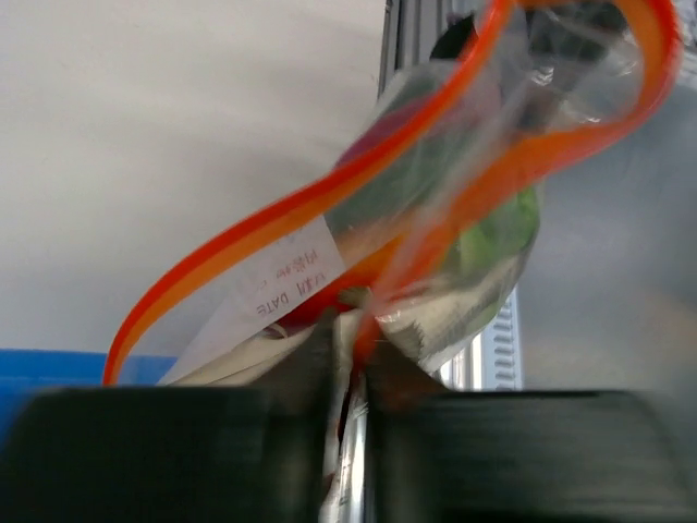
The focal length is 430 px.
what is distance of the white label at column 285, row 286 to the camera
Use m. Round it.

0.15 metres

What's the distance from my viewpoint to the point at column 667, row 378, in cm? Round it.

42 centimetres

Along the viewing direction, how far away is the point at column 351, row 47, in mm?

492 millimetres

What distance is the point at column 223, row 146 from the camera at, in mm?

393 millimetres

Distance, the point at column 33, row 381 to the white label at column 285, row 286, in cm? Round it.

14 centimetres

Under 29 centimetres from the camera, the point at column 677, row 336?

No

